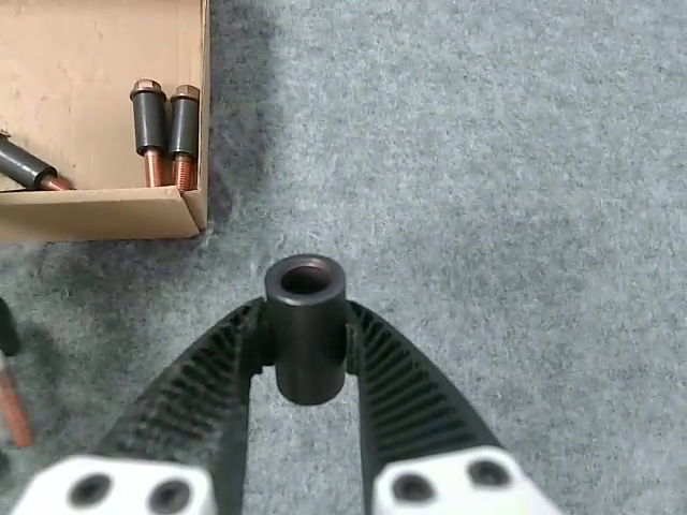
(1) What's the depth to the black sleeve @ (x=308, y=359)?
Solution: 12.3 cm.
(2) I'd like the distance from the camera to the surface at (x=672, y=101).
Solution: 33.6 cm.
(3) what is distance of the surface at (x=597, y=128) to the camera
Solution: 32.7 cm.
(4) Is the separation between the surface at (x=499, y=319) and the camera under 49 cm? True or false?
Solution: True.
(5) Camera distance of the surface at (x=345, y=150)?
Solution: 31.1 cm.
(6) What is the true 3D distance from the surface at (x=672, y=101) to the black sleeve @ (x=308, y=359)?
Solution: 34.5 cm.
